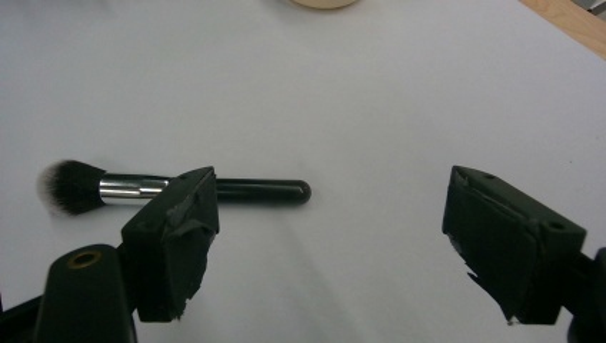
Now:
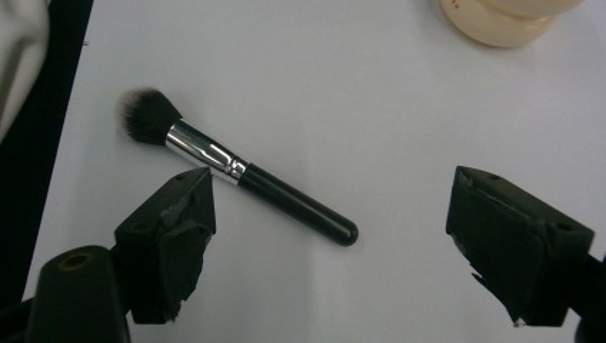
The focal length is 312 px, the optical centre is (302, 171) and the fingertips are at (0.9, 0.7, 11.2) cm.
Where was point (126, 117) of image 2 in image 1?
[51, 192]
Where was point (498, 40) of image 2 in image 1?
[339, 2]
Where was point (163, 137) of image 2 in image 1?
[97, 195]
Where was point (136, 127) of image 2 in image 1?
[66, 197]
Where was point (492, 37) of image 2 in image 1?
[334, 2]
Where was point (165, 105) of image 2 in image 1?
[84, 167]
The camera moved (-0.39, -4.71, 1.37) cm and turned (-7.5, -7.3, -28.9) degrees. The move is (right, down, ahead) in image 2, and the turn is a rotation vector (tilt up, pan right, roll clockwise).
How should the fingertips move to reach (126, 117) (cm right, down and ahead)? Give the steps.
Same point in image 1: (51, 192)
Lens distortion: small
Corrected for the turn = (51, 192) rotated by (7.5, 7.3, 28.9) degrees = (133, 46)
Shift in y = 46 − 117 = -71 px
Pixels from centre = 46 − 171 = -125 px
Depth = (focal length × move down − pixels from centre × move ahead) ÷ shift = (312 × (-4.71) − (-125) × 1.37) ÷ (-71) = (-1469.52 − (-171.25)) ÷ (-71) = -1298.27 ÷ (-71) = 18.3 cm
Right of the camera = (x − centre x) × depth ÷ focal length = (126 − 302) × 18.3 ÷ 312 = -10.3 cm
Down from the camera = (y − centre y) × depth ÷ focal length = (117 − 171) × 18.3 ÷ 312 = -3.2 cm
From the fingertips = (right, down, depth) − fingertips = (-10.3, -3.2, 18.3) − (0.9, 0.7, 11.2) = (-11.2, -3.9, 7.1) cm
Between the fingers? no
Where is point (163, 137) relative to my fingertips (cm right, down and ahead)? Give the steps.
Same point in image 1: (97, 195)
Lens distortion: small
Corrected for the turn = (97, 195) rotated by (7.5, 7.3, 28.9) degrees = (168, 68)
Shift in y = 68 − 137 = -69 px
Pixels from centre = 68 − 171 = -103 px
Depth = (focal length × move down − pixels from centre × move ahead) ÷ shift = (312 × (-4.71) − (-103) × 1.37) ÷ (-69) = (-1469.52 − (-141.11)) ÷ (-69) = -1328.41 ÷ (-69) = 19.3 cm
Right of the camera = (x − centre x) × depth ÷ focal length = (163 − 302) × 19.3 ÷ 312 = -8.6 cm
Down from the camera = (y − centre y) × depth ÷ focal length = (137 − 171) × 19.3 ÷ 312 = -2.1 cm
From the fingertips = (right, down, depth) − fingertips = (-8.6, -2.1, 19.3) − (0.9, 0.7, 11.2) = (-9.5, -2.8, 8.1) cm
Between the fingers? no
